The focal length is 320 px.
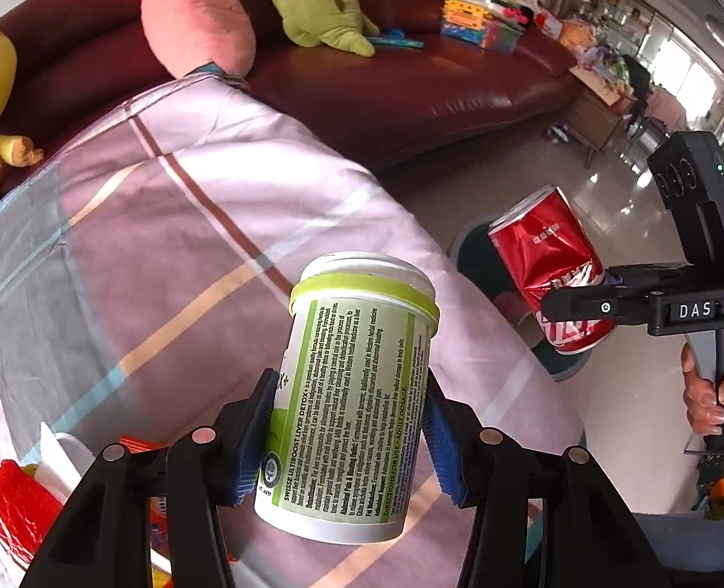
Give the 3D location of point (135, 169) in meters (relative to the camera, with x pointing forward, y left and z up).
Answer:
(0.263, 0.249, 0.141)

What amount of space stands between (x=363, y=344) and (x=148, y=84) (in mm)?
819

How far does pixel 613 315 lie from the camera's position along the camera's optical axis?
127 millimetres

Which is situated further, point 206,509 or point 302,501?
point 302,501

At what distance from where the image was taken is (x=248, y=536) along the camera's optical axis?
5.69 inches

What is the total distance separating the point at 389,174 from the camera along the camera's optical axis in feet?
2.167

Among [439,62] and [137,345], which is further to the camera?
[439,62]

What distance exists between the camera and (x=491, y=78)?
79.5 cm

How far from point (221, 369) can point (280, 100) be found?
20.71 inches

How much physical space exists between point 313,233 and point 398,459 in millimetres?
212

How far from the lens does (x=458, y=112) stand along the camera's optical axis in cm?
64.7

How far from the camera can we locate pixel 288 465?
0.074 meters

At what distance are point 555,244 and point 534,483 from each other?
128 mm

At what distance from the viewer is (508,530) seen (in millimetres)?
44

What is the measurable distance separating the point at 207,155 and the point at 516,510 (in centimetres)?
35.0

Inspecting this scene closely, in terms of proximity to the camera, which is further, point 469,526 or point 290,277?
point 290,277

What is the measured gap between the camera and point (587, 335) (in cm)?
15.4

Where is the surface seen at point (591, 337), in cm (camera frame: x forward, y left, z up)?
(15.3, -14.0, -2.6)

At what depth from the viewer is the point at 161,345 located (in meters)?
0.195

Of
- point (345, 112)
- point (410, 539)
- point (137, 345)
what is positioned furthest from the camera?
point (345, 112)

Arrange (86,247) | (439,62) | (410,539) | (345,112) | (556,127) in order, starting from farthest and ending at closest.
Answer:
(556,127)
(439,62)
(345,112)
(86,247)
(410,539)

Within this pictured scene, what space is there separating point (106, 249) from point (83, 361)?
0.112m

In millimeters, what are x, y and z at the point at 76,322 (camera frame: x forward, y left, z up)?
(187, 244, -24)
